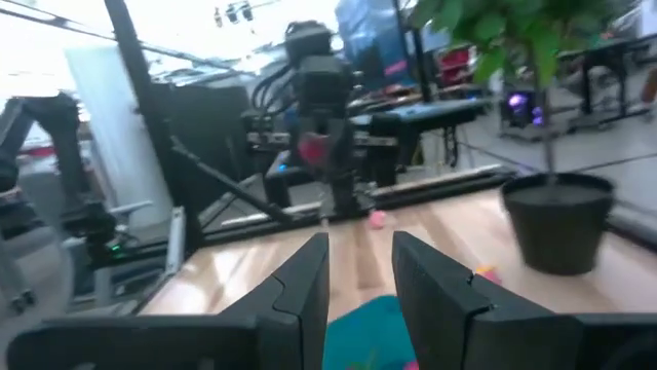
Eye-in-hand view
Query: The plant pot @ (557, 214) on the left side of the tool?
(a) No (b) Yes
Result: a
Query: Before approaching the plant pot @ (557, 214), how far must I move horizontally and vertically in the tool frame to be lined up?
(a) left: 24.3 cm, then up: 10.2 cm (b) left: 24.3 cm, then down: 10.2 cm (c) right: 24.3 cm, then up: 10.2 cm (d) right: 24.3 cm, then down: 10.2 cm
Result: d
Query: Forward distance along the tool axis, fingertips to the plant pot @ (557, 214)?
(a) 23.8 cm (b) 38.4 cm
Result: a
